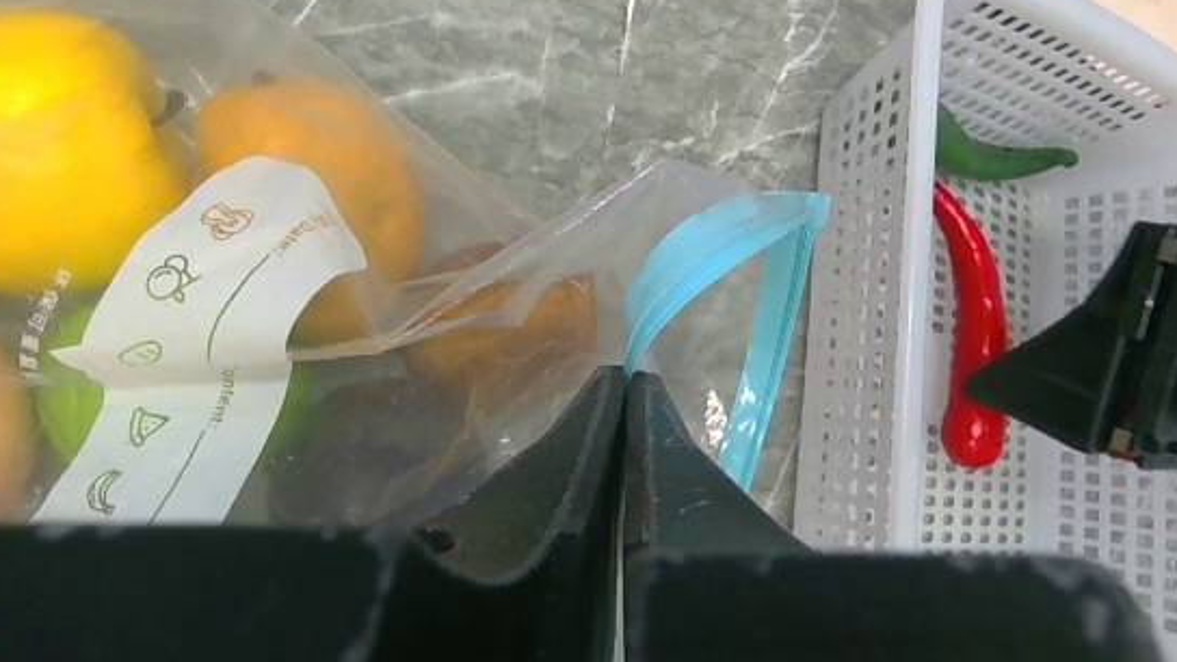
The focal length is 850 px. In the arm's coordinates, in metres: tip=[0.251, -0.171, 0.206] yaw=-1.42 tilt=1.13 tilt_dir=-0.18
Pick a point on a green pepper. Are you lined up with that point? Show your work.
Green pepper: at (961, 154)
Spot straight below the gripper: (355, 397)
Error right in the picture ≈ 0.302 m
Error up in the picture ≈ 0.137 m
Picture right, in the arm's axes = (cos(yaw), sin(yaw)) = (cos(-1.42), sin(-1.42)) = (0.150, -0.989)
Picture up, in the arm's axes = (-sin(yaw), cos(yaw)) = (0.989, 0.150)
Move = error right * picture right + error up * picture up = 0.302 * (0.150, -0.989) + 0.137 * (0.989, 0.150) = (0.181, -0.278) m
Target = tip + move = (0.251, -0.171) + (0.181, -0.278) = (0.432, -0.449) m
Distance to move = sqrt(0.181^2 + (-0.278)^2) = 0.332 m
Lined up (within 0.02 m)? 0.332 >= 0.02, so no
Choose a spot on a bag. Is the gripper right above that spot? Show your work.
Bag: at (260, 310)
Spot straight below the gripper: (355, 397)
Error right in the picture ≈ -0.042 m
Error up in the picture ≈ 0.023 m
Picture right, in the arm's axes = (cos(yaw), sin(yaw)) = (cos(-1.42), sin(-1.42)) = (0.150, -0.989)
Picture up, in the arm's axes = (-sin(yaw), cos(yaw)) = (0.989, 0.150)
Move = error right * picture right + error up * picture up = -0.042 * (0.150, -0.989) + 0.023 * (0.989, 0.150) = (0.016, 0.045) m
Target = tip + move = (0.251, -0.171) + (0.016, 0.045) = (0.267, -0.126) m
Distance to move = sqrt(0.016^2 + 0.045^2) = 0.048 m
Lined up (within 0.02 m)? 0.048 >= 0.02, so no
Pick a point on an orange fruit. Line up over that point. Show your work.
Orange fruit: at (323, 126)
Spot straight below the gripper: (355, 397)
Error right in the picture ≈ -0.020 m
Error up in the picture ≈ 0.093 m
Picture right, in the arm's axes = (cos(yaw), sin(yaw)) = (cos(-1.42), sin(-1.42)) = (0.150, -0.989)
Picture up, in the arm's axes = (-sin(yaw), cos(yaw)) = (0.989, 0.150)
Move = error right * picture right + error up * picture up = -0.020 * (0.150, -0.989) + 0.093 * (0.989, 0.150) = (0.089, 0.034) m
Target = tip + move = (0.251, -0.171) + (0.089, 0.034) = (0.340, -0.137) m
Distance to move = sqrt(0.089^2 + 0.034^2) = 0.095 m
Lined up before the move (within 0.02 m)? 0.095 >= 0.02, so no
